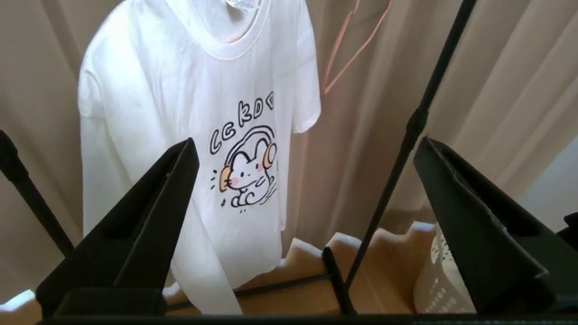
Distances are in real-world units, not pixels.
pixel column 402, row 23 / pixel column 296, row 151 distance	44 centimeters
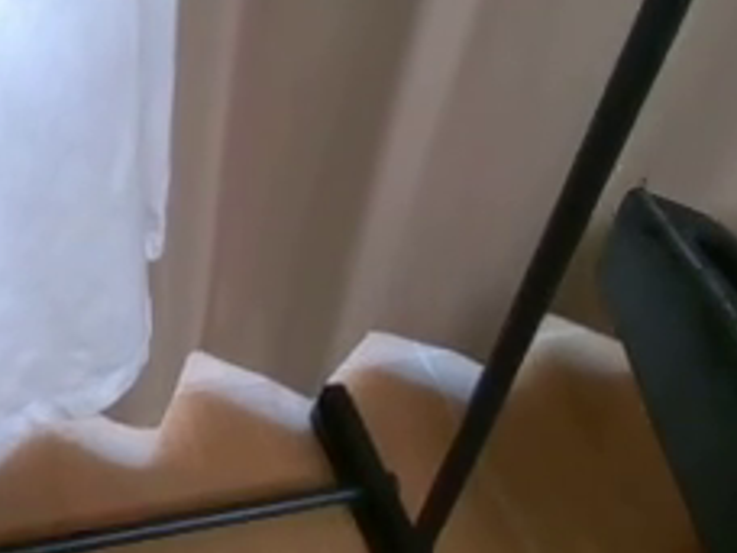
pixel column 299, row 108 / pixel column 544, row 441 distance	47 centimeters
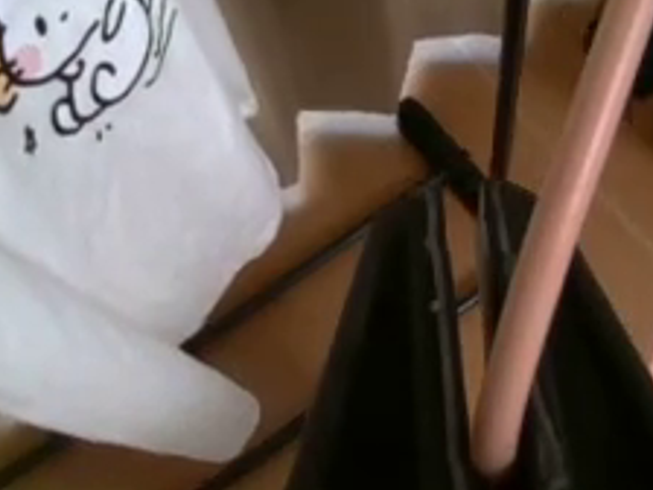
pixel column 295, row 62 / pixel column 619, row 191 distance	45 centimeters
